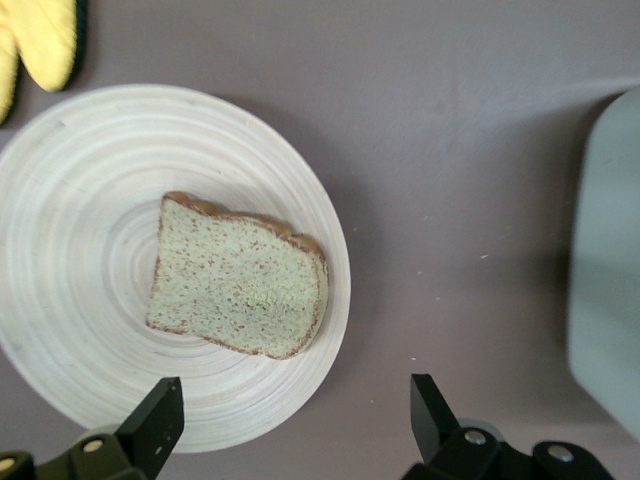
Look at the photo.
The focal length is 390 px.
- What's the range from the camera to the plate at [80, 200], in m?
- 0.314 meters
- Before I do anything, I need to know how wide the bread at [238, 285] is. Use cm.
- 14.3 centimeters
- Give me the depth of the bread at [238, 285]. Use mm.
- 308 millimeters
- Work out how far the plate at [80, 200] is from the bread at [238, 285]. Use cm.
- 14.8 centimeters
